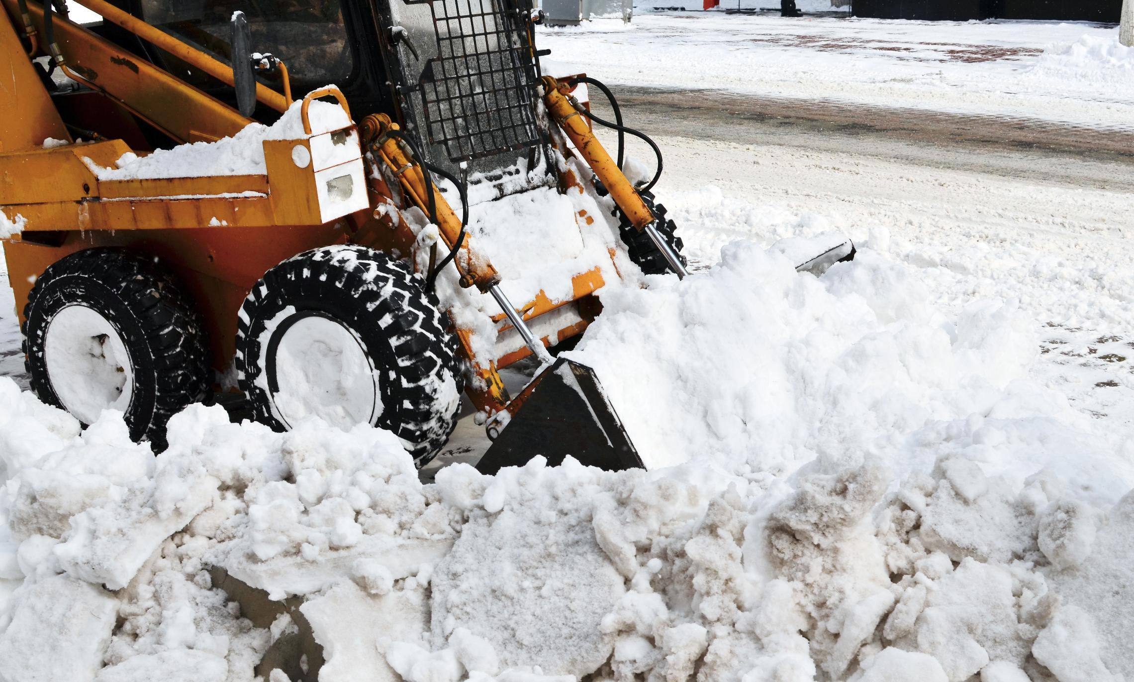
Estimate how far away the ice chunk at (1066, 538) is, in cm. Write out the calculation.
Endpoints: (1065, 498), (1065, 568)
Real span ≈ 15.0 cm
Apparent span = 568 - 498 = 70 px
Focal length ≈ 1010 px
Depth = focal length × real span / apparent span = 1010 × 15.0 / 70 = 216.4 cm
